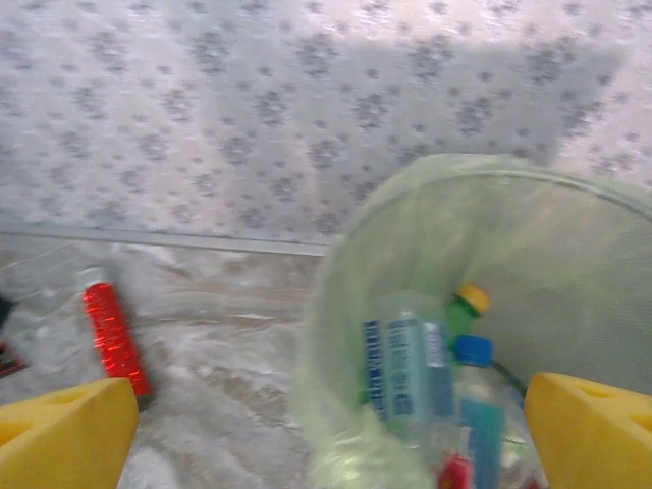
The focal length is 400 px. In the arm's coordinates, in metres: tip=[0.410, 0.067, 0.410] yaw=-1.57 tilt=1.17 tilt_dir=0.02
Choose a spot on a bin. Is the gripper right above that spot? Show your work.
Bin: at (581, 255)
Where the gripper would land: (343, 486)
Offset right in the picture ~ 0.194 m
Offset up in the picture ~ 0.165 m
Picture right, in the arm's axes = (cos(yaw), sin(yaw)) = (cos(-1.57), sin(-1.57)) = (0.001, -1.000)
Picture up, in the arm's axes = (-sin(yaw), cos(yaw)) = (1.000, 0.001)
Move = offset right * picture right + offset up * picture up = 0.194 * (0.001, -1.000) + 0.165 * (1.000, 0.001) = (0.165, -0.194) m
Goal = tip + move = (0.410, 0.067) + (0.165, -0.194) = (0.575, -0.127) m
Distance to move = sqrt(0.165**2 + (-0.194)**2) = 0.255 m
Lined up (within 0.02 m)? 0.255 >= 0.02, so no
